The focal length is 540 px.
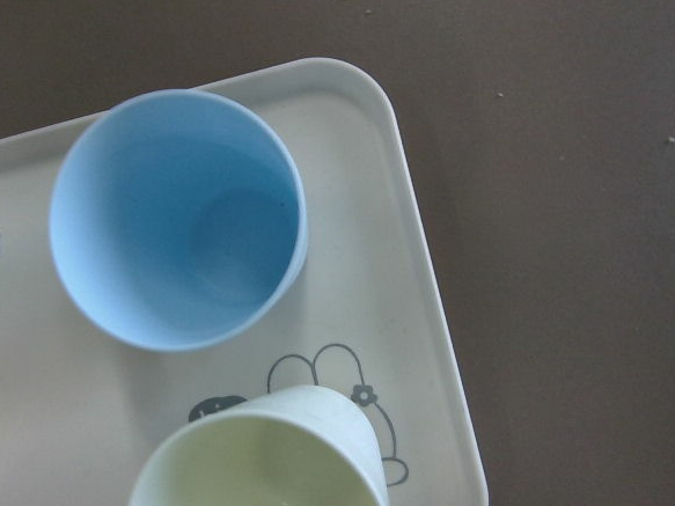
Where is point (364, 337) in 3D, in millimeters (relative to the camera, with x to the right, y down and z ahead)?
(11, 36, 230)

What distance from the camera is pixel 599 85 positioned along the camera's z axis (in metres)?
0.230

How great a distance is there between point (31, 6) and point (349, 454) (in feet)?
0.825

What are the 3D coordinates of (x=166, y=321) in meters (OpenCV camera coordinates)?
(-0.057, 0.023, 0.178)

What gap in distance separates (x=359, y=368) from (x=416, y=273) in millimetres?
47

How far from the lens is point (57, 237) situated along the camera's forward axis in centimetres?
15.6

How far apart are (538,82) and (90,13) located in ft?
0.685

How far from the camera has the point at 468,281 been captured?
23.0 cm

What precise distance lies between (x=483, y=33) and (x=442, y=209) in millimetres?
80

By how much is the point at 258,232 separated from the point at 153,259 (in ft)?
0.159

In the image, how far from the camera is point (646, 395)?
0.725 ft

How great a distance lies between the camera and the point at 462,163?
233mm

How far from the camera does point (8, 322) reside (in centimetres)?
24.4

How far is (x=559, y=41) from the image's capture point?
23.3cm

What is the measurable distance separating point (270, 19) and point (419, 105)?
0.261 feet

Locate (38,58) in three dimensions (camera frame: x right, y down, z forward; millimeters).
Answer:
(-143, -93, 252)

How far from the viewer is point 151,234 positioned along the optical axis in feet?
0.674

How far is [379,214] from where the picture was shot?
0.233 metres

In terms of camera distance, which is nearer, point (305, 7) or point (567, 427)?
point (567, 427)

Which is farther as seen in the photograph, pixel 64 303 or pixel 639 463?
pixel 64 303
